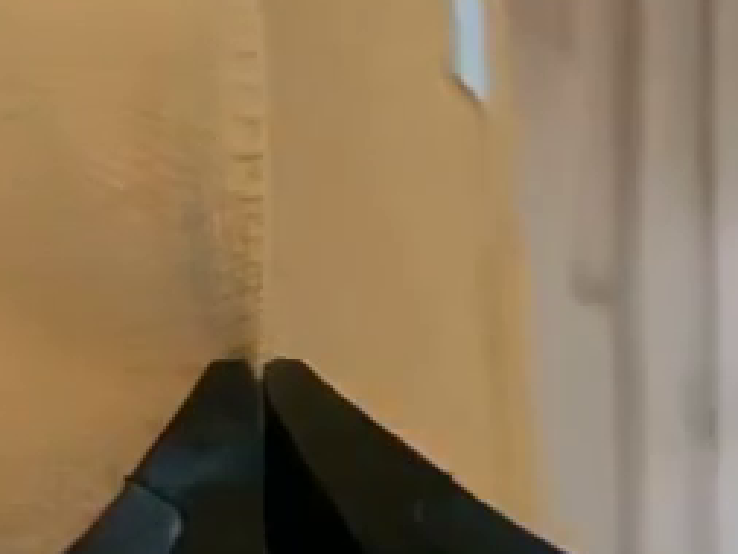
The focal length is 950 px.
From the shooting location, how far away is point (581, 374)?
15.19 inches

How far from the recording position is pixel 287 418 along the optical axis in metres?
0.088

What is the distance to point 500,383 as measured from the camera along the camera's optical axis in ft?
1.184

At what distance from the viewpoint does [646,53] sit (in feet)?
1.420

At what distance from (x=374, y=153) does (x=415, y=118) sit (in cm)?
2.4

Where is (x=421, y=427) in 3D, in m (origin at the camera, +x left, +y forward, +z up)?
(-0.016, 0.336, -0.051)

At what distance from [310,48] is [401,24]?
0.042 meters

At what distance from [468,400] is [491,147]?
0.095m

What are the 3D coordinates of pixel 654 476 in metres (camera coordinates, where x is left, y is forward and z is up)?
(-0.109, 0.405, -0.078)

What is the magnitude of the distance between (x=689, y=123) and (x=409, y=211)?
163mm

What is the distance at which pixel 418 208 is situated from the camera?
0.347 metres

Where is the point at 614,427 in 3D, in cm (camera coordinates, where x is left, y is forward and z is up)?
(-9.1, 39.3, -5.8)

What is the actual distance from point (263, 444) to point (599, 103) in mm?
352

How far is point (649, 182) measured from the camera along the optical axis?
42.3 centimetres

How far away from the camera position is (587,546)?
37.7 centimetres

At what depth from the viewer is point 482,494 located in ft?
1.149

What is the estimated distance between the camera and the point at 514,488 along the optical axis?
0.359 metres

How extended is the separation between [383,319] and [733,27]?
0.248 metres
